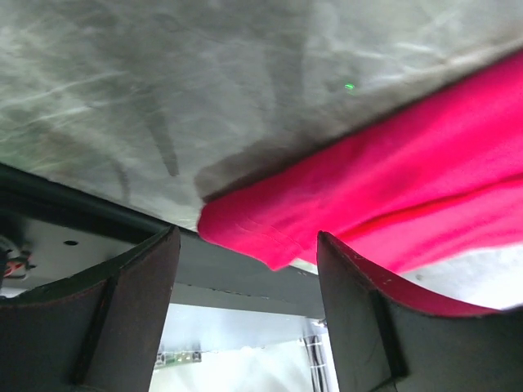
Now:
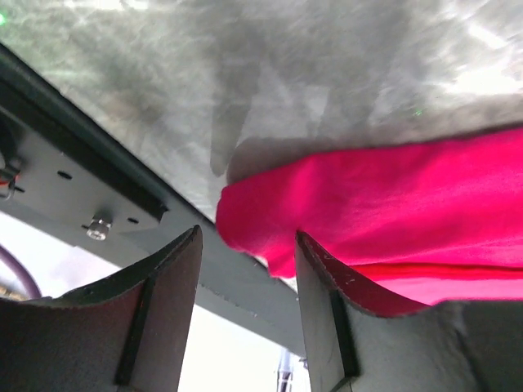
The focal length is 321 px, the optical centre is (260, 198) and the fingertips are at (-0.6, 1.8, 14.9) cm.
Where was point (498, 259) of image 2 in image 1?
[443, 191]
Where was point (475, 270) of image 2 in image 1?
[431, 205]
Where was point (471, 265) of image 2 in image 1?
[426, 202]
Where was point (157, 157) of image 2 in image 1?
[145, 202]
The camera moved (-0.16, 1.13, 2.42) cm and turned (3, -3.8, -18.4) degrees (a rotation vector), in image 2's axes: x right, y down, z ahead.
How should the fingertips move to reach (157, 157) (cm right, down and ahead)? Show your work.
In image 1: (145, 202)
Lens distortion: small
Corrected for the turn = (145, 202) rotated by (-3, 3.8, 18.4) degrees = (170, 186)
Parallax in y = 186 - 157 = 29 px
Pixels from centre = 186 - 198 = -12 px
Depth = (focal length * move down - pixels from centre * move ahead) / parallax = (321 * 1.13 - (-12) * 2.42) / 29 = (362.73 - (-29.04)) / 29 = 391.77 / 29 = 13.5 cm
Right of the camera = (x - centre x) * depth / focal length = (157 - 260) * 13.5 / 321 = -4.3 cm
Down from the camera = (y - centre y) * depth / focal length = (157 - 198) * 13.5 / 321 = -1.7 cm
From the fingertips = (right, down, depth) - fingertips = (-4.3, -1.7, 13.5) - (-0.6, 1.8, 14.9) = (-3.7, -3.5, -1.4) cm
Would closing now pinch that exact spot? no
